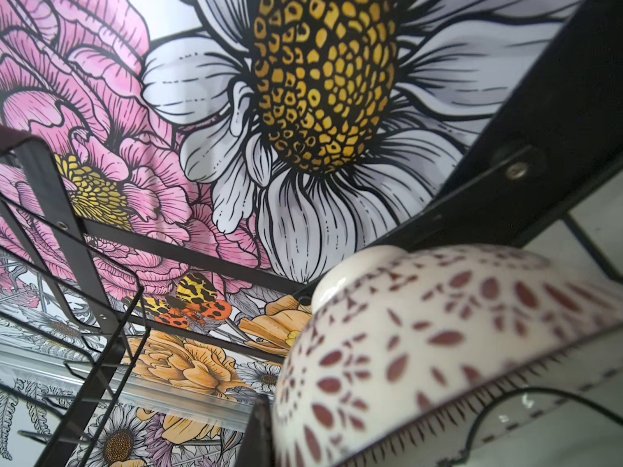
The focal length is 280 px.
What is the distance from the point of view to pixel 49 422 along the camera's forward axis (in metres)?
0.460

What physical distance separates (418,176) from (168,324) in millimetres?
355

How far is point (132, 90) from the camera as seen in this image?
16.4cm

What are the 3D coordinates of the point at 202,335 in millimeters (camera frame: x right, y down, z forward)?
(-155, 134, 365)

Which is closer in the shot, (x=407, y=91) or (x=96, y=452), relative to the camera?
(x=407, y=91)

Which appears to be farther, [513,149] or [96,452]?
[96,452]

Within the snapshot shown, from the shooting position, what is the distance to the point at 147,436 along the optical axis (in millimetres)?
504

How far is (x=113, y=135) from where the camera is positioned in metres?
0.184

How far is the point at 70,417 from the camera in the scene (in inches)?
7.28

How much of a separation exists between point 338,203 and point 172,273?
197mm

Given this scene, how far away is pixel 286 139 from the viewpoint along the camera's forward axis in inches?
7.04

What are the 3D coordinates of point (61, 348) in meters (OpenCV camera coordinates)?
(-0.493, 0.211, 0.476)

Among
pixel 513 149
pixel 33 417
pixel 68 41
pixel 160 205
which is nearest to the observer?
pixel 513 149

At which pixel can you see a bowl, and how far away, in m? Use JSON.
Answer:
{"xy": [448, 353], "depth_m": 0.052}

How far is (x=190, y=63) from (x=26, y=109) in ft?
0.433

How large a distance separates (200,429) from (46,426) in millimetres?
292

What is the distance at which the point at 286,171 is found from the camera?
0.194 meters

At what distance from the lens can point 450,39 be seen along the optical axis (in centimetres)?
14.4
